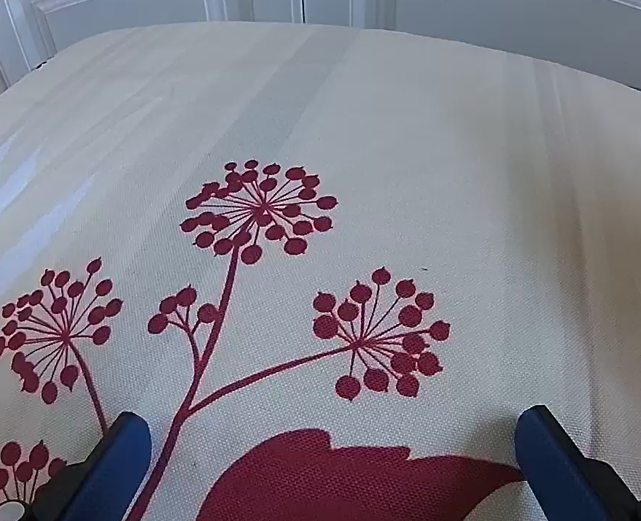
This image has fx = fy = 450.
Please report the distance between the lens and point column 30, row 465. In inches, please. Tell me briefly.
Relative to the camera, point column 30, row 465 sits at a depth of 4 inches.
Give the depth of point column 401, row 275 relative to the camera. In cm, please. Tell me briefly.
Point column 401, row 275 has a depth from the camera of 14 centimeters.
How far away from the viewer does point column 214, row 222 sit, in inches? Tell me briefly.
The range from the camera to point column 214, row 222 is 6 inches.
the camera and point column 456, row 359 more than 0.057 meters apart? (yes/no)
yes
